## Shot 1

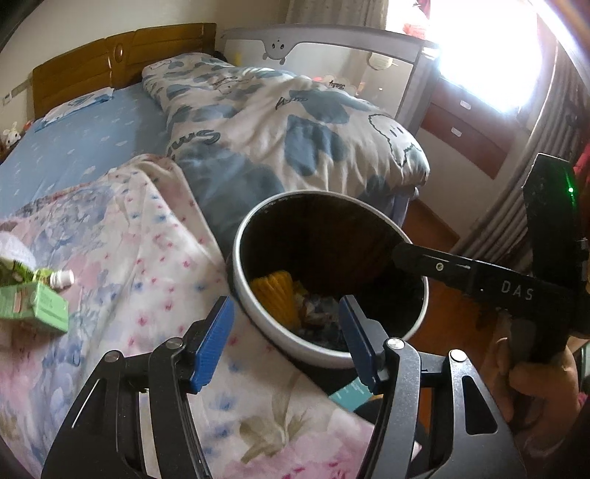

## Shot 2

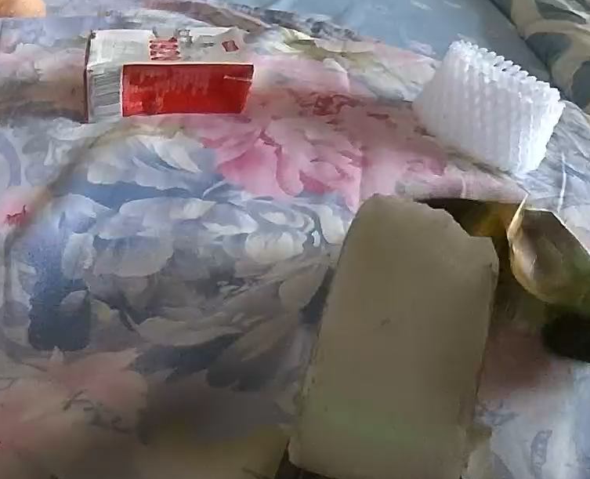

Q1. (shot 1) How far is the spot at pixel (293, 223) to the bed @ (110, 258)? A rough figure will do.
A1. Just about 22 cm.

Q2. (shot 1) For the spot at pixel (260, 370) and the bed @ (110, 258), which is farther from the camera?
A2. That's the bed @ (110, 258).

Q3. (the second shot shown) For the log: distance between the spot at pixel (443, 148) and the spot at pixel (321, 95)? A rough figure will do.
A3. Best guess: 8 cm.

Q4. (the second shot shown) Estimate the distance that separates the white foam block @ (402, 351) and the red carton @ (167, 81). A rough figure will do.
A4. That's roughly 20 cm.

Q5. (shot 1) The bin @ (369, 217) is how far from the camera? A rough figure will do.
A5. Its depth is about 28 cm.

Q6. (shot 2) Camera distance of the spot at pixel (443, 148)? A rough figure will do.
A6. Maybe 27 cm.

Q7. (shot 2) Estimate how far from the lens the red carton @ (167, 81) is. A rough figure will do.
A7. Roughly 23 cm.

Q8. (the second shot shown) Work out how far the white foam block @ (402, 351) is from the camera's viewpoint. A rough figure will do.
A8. Around 7 cm.

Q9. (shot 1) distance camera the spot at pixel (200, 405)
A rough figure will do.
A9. It's 12 cm away.

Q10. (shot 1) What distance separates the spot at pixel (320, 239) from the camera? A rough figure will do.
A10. Maybe 31 cm.

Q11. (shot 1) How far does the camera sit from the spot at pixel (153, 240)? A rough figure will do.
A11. The spot at pixel (153, 240) sits about 21 cm away.

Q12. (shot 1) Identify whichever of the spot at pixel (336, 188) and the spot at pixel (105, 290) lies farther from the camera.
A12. Farther: the spot at pixel (336, 188)

